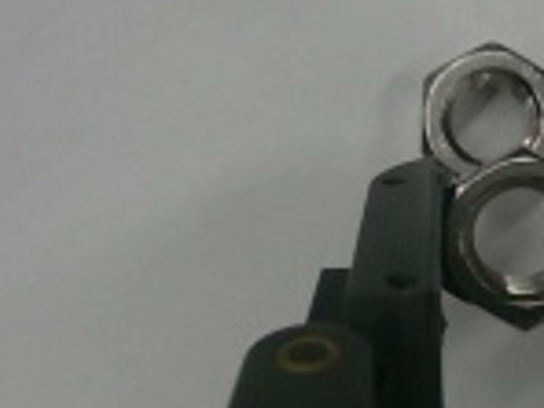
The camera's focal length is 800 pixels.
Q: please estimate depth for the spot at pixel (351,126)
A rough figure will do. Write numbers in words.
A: thirteen centimetres
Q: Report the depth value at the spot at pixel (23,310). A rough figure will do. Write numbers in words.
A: fourteen centimetres
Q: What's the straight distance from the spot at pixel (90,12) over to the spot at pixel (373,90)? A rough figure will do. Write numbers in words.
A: five centimetres
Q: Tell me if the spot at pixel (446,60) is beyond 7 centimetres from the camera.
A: yes
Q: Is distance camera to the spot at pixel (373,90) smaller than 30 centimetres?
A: yes
